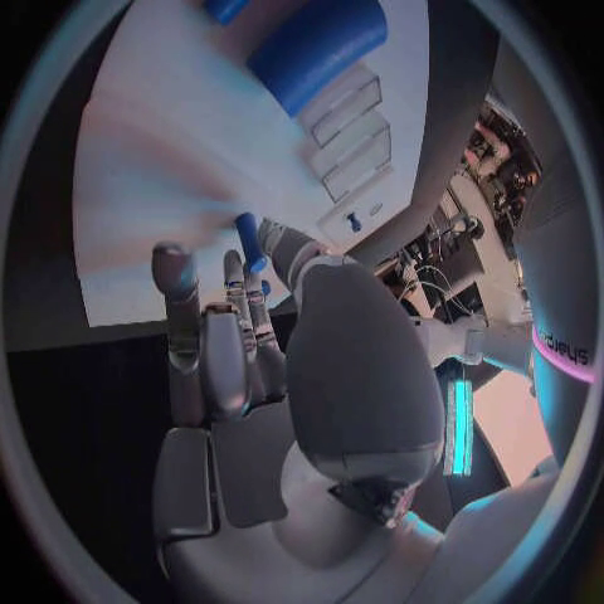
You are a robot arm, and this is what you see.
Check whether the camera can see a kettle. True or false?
false

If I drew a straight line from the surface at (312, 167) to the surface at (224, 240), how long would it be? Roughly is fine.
~0.10 m

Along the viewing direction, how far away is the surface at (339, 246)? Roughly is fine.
~0.29 m

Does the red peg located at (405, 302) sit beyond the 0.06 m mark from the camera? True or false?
red peg not found

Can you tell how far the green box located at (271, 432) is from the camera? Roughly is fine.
not found

